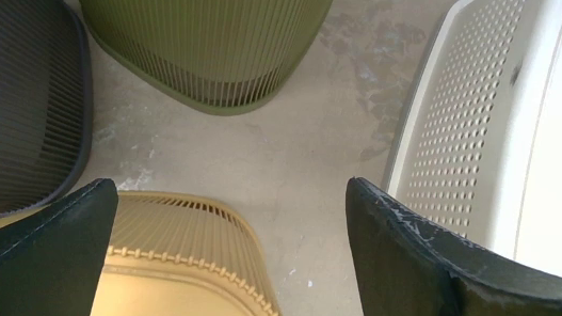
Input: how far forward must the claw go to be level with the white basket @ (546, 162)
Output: That'd be 105 millimetres.
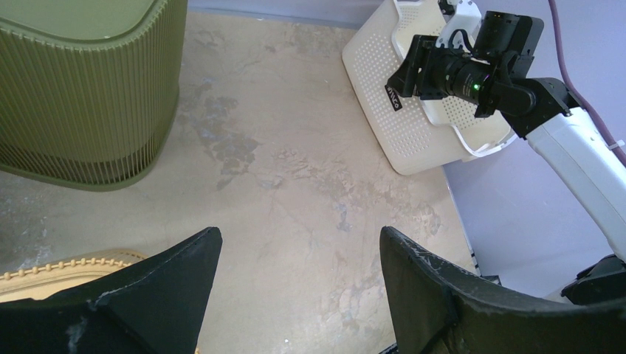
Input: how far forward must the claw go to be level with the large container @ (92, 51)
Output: That'd be 118 millimetres.
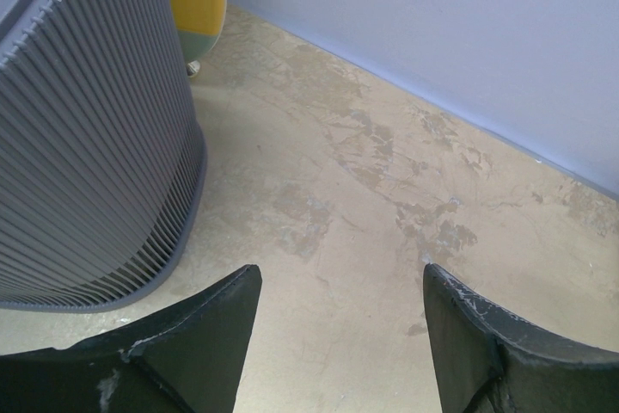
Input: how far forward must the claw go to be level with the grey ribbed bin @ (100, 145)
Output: That'd be 81 millimetres.
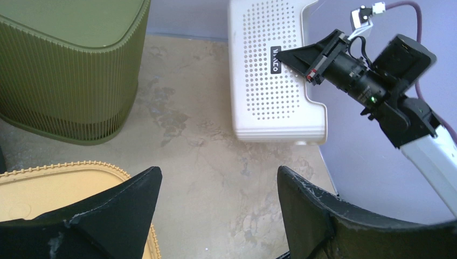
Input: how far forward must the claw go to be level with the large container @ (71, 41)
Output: That'd be 173 millimetres.
